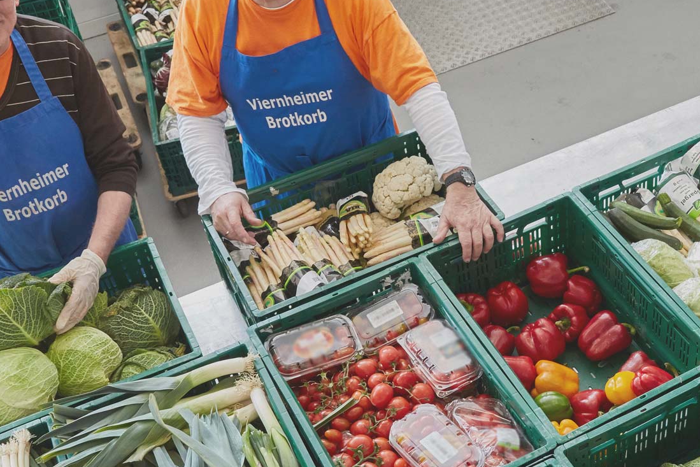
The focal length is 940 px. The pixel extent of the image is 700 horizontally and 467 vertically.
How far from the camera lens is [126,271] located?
3259 mm

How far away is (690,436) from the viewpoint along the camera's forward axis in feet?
8.90

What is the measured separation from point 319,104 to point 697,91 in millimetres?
3258

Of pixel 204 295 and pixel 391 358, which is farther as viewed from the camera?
pixel 204 295

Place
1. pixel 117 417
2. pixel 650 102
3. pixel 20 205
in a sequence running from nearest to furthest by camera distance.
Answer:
pixel 117 417 → pixel 20 205 → pixel 650 102

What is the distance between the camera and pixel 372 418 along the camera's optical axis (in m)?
2.69

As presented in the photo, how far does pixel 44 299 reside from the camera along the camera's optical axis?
113 inches

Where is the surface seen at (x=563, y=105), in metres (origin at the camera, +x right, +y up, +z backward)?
(1.33, 0.80, -5.81)

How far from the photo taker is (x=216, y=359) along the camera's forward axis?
9.22 ft

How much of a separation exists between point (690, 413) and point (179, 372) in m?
1.48

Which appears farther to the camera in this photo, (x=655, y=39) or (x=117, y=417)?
(x=655, y=39)

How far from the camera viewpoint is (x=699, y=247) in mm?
3055

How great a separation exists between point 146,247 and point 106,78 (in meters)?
3.07

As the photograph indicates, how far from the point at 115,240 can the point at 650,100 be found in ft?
12.2

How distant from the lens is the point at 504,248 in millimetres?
3153

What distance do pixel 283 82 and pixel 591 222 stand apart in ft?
3.86

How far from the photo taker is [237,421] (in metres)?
2.67

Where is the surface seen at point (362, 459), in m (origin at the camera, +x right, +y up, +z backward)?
(0.04, -0.62, -2.58)

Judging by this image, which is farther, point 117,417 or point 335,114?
point 335,114

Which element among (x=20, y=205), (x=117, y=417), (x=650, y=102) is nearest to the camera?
(x=117, y=417)

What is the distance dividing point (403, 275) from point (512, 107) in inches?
123

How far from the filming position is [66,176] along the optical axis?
328 centimetres

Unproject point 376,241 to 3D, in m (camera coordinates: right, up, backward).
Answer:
(0.09, -0.03, -3.24)
